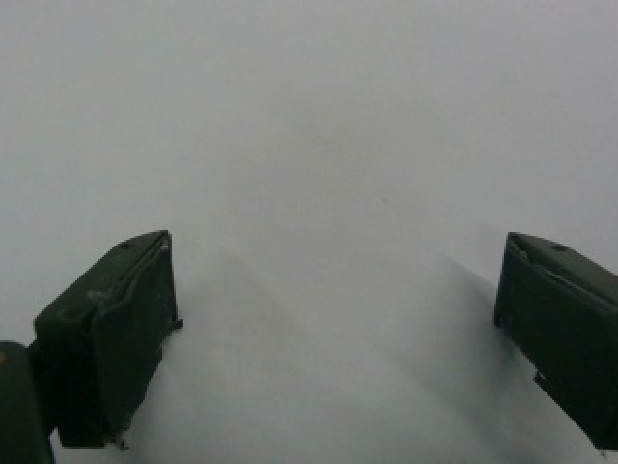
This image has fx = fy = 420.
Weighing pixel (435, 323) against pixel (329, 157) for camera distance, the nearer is pixel (435, 323).
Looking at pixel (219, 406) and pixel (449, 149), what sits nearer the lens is pixel (219, 406).
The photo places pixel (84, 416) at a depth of 62 mm.
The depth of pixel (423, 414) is 101 mm.
